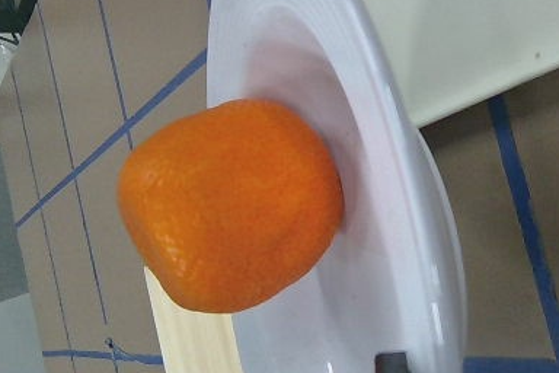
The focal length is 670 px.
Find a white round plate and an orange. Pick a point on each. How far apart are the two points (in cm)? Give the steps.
White round plate: pixel (293, 42), depth ≈ 21.7 cm
Orange: pixel (232, 197), depth ≈ 20.6 cm
Offset across the image ≈ 5.2 cm
Depth offset = 21.7 − 20.6 = 1.1 cm
Distance = √(offset across the image² + depth offset²) = √(5.2² + 1.1²) = 5.3 cm
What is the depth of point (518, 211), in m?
0.290
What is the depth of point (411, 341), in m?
0.135
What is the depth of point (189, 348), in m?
0.585
